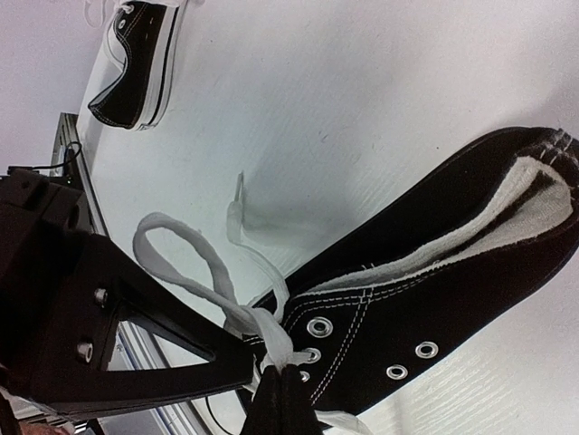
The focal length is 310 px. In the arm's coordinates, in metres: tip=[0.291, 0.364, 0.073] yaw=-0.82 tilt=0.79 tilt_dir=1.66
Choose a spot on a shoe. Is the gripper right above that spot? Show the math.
Shoe: at (139, 43)
Where the gripper would land: (332, 346)
Gap right in the picture ≈ -0.199 m
Gap up in the picture ≈ 0.215 m
Picture right, in the arm's axes = (cos(yaw), sin(yaw)) = (cos(-0.82), sin(-0.82)) = (0.682, -0.731)
Picture up, in the arm's axes = (-sin(yaw), cos(yaw)) = (0.731, 0.682)
Move = gap right * picture right + gap up * picture up = -0.199 * (0.682, -0.731) + 0.215 * (0.731, 0.682) = (0.021, 0.292) m
Goal = tip + move = (0.291, 0.364) + (0.021, 0.292) = (0.312, 0.656) m
Length of the move = sqrt(0.021^2 + 0.292^2) = 0.293 m
Lined up (within 0.02 m)? 0.293 >= 0.02, so no
